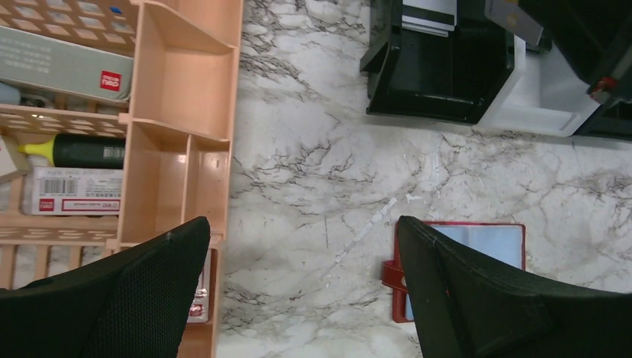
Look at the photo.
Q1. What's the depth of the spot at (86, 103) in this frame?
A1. 24.4 cm.

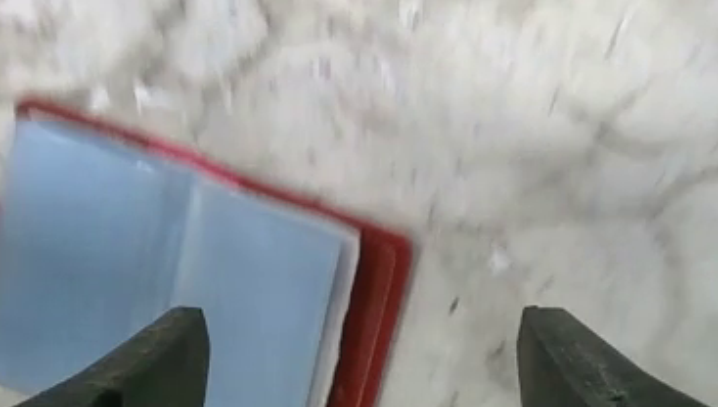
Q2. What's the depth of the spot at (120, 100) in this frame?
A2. 29.0 cm.

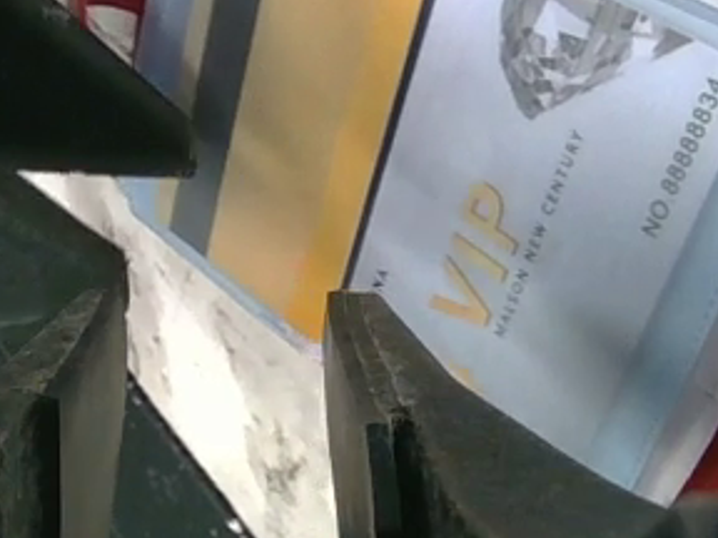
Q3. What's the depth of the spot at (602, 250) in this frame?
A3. 16.3 cm.

